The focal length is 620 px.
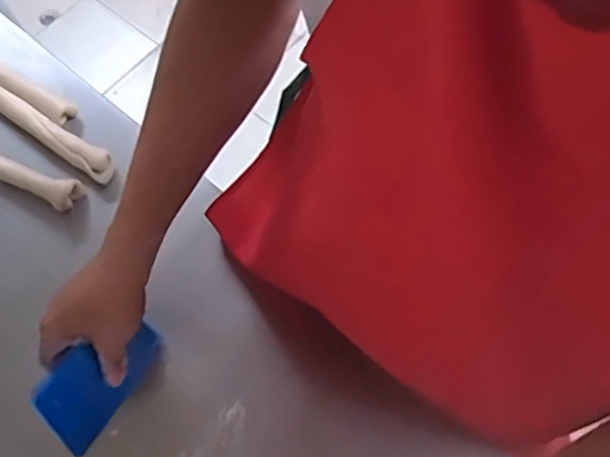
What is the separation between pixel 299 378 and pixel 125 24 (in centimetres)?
145.4

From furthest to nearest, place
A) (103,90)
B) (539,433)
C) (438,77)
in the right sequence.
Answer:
(103,90) > (539,433) > (438,77)

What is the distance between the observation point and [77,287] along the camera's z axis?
1.671ft

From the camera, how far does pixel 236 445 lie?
23.38 inches

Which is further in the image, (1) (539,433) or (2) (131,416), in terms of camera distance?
(2) (131,416)

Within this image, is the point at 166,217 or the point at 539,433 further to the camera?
the point at 166,217

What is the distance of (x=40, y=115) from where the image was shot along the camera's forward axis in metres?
0.672

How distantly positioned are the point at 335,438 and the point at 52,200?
37.8 cm

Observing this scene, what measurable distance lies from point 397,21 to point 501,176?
0.077 meters

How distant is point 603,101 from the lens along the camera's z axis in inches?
8.65

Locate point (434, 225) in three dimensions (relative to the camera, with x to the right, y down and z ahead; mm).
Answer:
(64, -2, 322)

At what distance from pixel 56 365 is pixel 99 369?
43mm

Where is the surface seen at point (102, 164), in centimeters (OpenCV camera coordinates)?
(-22.8, -7.1, 67.7)

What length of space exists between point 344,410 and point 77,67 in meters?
1.426

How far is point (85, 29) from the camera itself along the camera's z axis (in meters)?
1.747

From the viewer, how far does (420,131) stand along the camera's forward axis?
0.921 feet

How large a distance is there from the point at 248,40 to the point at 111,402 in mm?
357

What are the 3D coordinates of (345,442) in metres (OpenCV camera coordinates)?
(0.035, 0.196, 0.594)

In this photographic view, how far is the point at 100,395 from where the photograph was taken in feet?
1.865

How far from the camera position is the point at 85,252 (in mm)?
661

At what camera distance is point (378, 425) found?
0.598 meters

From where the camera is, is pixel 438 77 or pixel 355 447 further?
pixel 355 447

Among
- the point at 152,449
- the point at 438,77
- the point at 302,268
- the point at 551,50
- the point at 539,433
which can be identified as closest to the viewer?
the point at 551,50
